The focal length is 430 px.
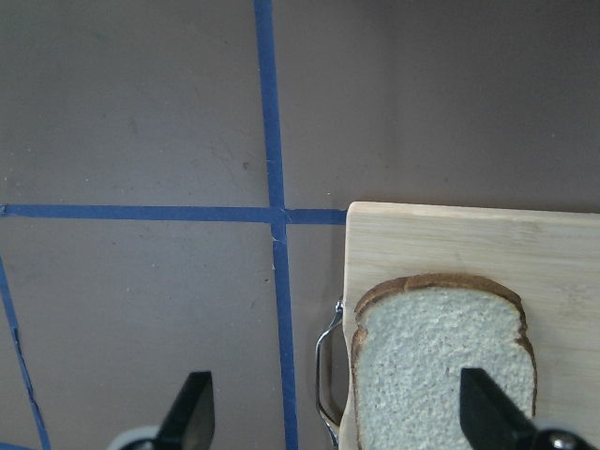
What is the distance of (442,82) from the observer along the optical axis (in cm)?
22.8

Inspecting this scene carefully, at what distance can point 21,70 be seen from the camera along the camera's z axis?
0.944 ft

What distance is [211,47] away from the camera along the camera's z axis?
9.91 inches

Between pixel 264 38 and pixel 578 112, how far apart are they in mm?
169

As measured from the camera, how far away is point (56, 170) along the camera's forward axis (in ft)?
0.998

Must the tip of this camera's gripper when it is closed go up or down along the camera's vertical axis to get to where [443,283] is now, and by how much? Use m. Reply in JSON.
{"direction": "up", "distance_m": 0.027}

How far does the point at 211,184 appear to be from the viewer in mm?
278

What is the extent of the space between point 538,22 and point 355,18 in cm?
8.9

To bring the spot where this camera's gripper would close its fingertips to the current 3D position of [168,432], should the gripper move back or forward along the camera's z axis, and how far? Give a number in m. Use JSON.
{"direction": "back", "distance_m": 0.049}

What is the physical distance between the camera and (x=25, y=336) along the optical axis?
36.2cm

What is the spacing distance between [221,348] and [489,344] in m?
0.181

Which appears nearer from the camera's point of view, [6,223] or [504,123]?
[504,123]

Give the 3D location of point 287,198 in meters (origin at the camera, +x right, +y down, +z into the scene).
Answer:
(-0.011, -0.015, 0.268)

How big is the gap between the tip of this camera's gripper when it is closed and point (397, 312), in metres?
0.094

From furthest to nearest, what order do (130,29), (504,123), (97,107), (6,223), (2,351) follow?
1. (2,351)
2. (6,223)
3. (97,107)
4. (130,29)
5. (504,123)

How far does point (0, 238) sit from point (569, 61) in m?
0.399

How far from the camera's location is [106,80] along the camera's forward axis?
275 millimetres

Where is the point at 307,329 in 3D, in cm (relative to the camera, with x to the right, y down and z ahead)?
(0.1, 7.3, 29.2)

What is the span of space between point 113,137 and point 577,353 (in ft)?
1.017

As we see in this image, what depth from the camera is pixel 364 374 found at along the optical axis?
25.9 centimetres

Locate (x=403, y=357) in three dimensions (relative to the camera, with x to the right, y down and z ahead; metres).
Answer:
(0.057, 0.078, 0.250)

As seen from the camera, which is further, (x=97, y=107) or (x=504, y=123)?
(x=97, y=107)

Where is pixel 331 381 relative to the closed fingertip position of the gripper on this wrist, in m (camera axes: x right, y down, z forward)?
(0.007, 0.050, 0.139)

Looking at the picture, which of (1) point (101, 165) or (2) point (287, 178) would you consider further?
(1) point (101, 165)

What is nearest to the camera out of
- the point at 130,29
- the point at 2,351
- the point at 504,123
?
the point at 504,123

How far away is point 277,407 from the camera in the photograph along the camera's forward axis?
31.8 centimetres

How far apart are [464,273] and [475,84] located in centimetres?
10.1
